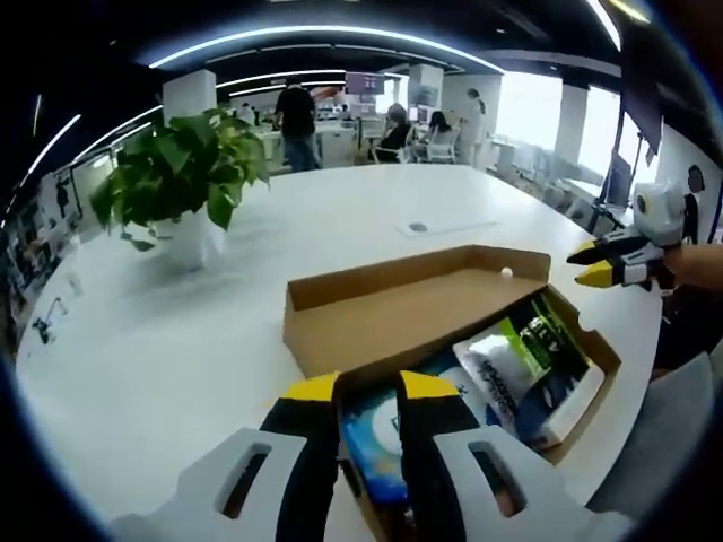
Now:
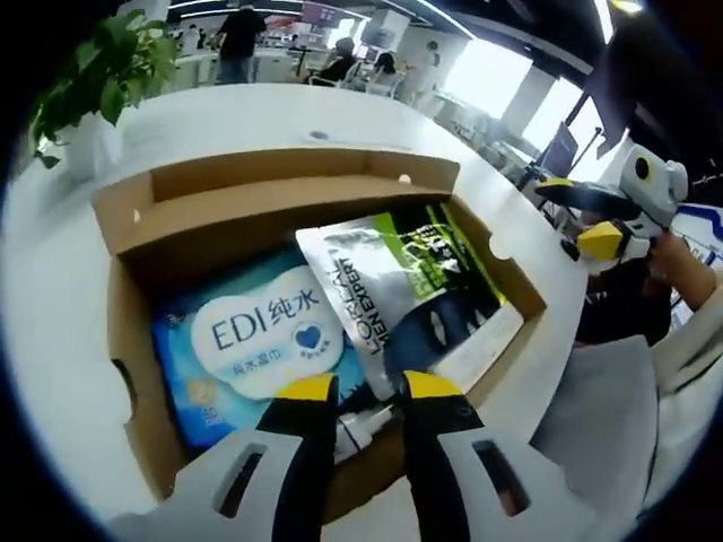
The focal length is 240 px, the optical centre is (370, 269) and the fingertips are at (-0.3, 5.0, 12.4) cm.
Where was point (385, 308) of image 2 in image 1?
[514, 390]
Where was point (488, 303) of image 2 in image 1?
[580, 367]
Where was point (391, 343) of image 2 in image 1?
[517, 413]
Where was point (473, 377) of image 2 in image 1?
[569, 427]
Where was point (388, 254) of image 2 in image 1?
[512, 350]
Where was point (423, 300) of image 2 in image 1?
[537, 379]
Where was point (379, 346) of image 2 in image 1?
[511, 417]
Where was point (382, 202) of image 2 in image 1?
[504, 310]
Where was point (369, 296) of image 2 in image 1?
[503, 384]
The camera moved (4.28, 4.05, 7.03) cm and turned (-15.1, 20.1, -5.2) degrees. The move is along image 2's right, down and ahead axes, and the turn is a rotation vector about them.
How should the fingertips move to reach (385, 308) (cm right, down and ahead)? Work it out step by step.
Same point in image 1: (514, 390)
Lens distortion: too large to triangulate
Depth ≈ 15.0 cm
Right of the camera = (x - centre x) · depth / focal length = (385 - 370) · 15.0 / 240 = 0.9 cm
Down from the camera = (y - centre y) · depth / focal length = (308 - 269) · 15.0 / 240 = 2.4 cm
From the fingertips = (right, down, depth) - fingertips = (0.9, 2.4, 15.0) - (-0.3, 5.0, 12.4) = (1.2, -2.6, 2.6) cm
Between the fingers? no
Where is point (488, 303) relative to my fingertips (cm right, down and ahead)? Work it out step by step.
Same point in image 1: (580, 367)
Lens distortion: too large to triangulate
Depth ≈ 19.2 cm
Right of the camera ≈ 10.5 cm
Down from the camera ≈ 3.0 cm
From the fingertips = (right, down, depth) - fingertips = (10.5, 3.0, 19.2) - (-0.3, 5.0, 12.4) = (10.8, -2.0, 6.8) cm
Between the fingers? no
